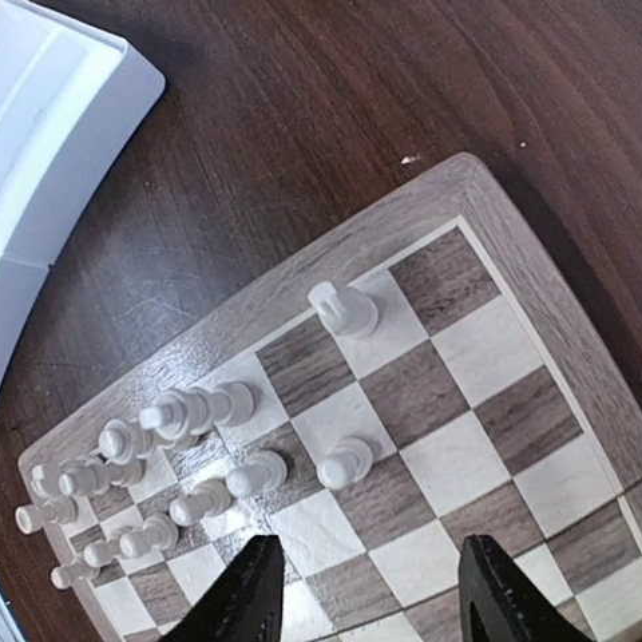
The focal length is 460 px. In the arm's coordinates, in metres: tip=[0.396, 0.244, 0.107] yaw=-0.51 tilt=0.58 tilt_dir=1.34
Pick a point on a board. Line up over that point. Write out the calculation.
Board: at (458, 462)
Going straight down, the gripper lands at: (404, 492)
Error right in the image ≈ 0.019 m
Error up in the image ≈ 0.011 m
Image right, in the arm's axes = (cos(yaw), sin(yaw)) = (cos(-0.51), sin(-0.51)) = (0.873, -0.488)
Image up, in the arm's axes = (-sin(yaw), cos(yaw)) = (0.488, 0.873)
Move = error right × image right + error up × image up = 0.019 × (0.873, -0.488) + 0.011 × (0.488, 0.873) = (0.022, 0.000) m
Target = tip + move = (0.396, 0.244) + (0.022, 0.000) = (0.418, 0.244) m
Length of the move = √(0.022² + 0.000²) = 0.022 m
Lined up before the move (within 0.02 m)? 0.022 ≥ 0.02, so no
